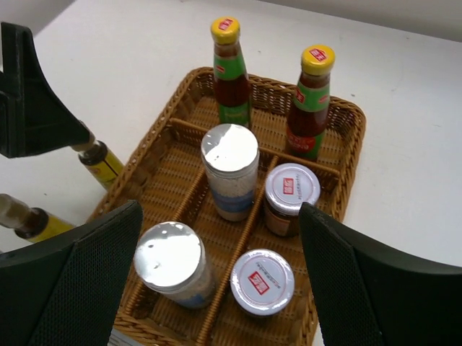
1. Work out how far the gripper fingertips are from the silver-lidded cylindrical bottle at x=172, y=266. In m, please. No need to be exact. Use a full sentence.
The Euclidean distance from the gripper fingertips to the silver-lidded cylindrical bottle at x=172, y=266 is 0.11 m.
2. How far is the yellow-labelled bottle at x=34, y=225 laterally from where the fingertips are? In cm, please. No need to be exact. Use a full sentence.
The side offset from the fingertips to the yellow-labelled bottle at x=34, y=225 works out to 21 cm to the left.
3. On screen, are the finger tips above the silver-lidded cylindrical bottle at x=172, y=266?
Yes.
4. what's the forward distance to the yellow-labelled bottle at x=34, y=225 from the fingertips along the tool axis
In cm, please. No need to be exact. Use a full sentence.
The forward offset of the yellow-labelled bottle at x=34, y=225 from the gripper's fingertips along the tool axis is 7 cm.
